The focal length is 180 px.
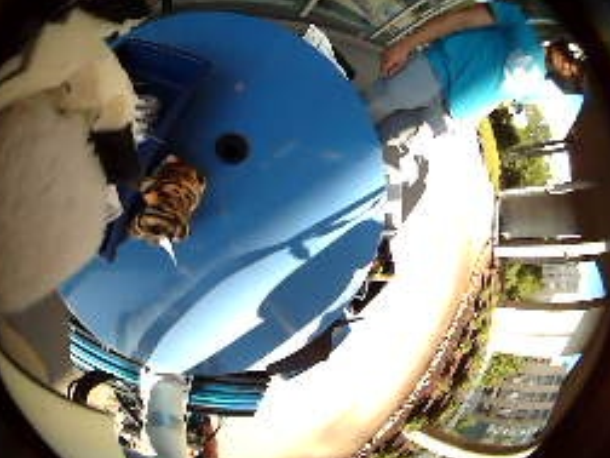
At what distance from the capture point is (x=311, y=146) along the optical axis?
1.511 feet

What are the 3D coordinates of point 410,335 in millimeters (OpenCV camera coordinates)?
(1547, 1565, 2251)

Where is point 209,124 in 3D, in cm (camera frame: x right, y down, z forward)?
(-20.6, -22.4, 32.5)

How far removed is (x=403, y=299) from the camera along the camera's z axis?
2.061 metres

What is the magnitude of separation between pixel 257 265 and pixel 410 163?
2550mm

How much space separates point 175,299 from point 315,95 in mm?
643

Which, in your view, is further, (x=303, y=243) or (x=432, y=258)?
(x=432, y=258)

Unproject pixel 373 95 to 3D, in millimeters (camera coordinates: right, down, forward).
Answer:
(352, -640, 727)

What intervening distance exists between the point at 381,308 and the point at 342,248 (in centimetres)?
170.4

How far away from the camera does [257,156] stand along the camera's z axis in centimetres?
38.7

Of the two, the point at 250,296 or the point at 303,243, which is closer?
the point at 250,296

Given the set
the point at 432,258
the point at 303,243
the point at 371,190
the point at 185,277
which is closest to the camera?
the point at 185,277

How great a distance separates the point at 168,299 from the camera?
29.5 centimetres

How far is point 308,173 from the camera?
1.501 feet

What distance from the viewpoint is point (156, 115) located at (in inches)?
8.89

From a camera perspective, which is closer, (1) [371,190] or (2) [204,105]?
(2) [204,105]

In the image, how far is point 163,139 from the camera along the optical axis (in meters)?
0.279

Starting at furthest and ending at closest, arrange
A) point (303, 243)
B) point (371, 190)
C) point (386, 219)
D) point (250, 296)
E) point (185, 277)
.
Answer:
point (386, 219) > point (371, 190) > point (303, 243) > point (250, 296) > point (185, 277)

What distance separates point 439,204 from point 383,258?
2.335 metres

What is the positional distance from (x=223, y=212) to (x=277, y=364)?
2.446 ft

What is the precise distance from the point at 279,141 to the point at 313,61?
0.364 metres

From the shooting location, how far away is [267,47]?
382 millimetres

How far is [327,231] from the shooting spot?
491 mm
